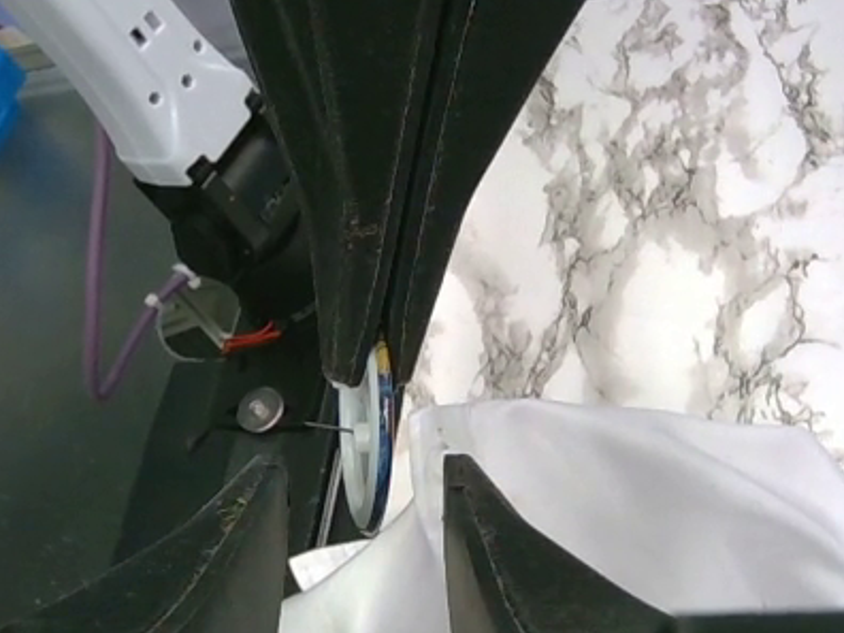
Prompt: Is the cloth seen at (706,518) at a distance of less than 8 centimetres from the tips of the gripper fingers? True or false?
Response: False.

